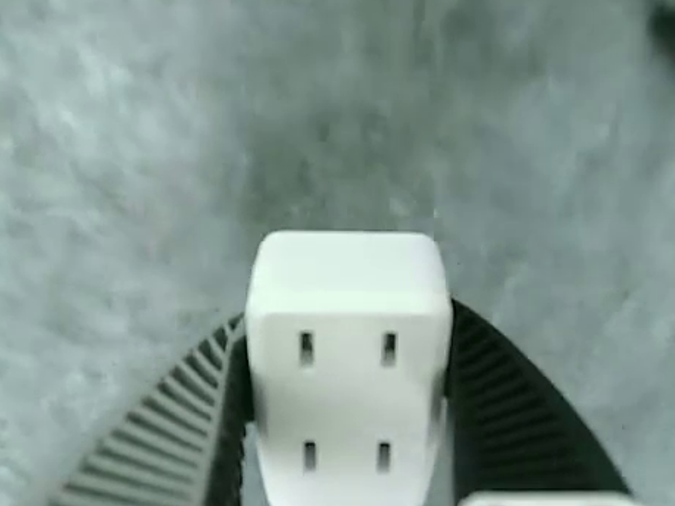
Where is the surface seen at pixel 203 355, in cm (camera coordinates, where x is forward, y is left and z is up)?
(12.2, 2.4, -1.8)

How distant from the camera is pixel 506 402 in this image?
0.341ft

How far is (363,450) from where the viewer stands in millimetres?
128

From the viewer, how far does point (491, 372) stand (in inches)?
4.46

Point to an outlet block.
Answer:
[346,291]

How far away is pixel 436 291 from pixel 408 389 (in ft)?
0.061

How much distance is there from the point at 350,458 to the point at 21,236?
7.9 centimetres

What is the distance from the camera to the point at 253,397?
0.126m

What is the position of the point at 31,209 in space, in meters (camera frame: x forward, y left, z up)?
(0.134, 0.061, 0.009)

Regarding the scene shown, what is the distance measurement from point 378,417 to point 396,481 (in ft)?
0.051

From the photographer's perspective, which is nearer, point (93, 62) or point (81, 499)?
point (81, 499)

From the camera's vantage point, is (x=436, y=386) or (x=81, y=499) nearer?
(x=81, y=499)

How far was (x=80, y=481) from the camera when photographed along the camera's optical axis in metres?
0.090

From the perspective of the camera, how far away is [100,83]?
0.404ft

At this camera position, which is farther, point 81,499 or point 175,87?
point 175,87

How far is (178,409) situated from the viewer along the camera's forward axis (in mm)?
105

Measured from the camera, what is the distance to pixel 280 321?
116mm

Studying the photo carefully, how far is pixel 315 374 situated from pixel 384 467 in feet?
0.081
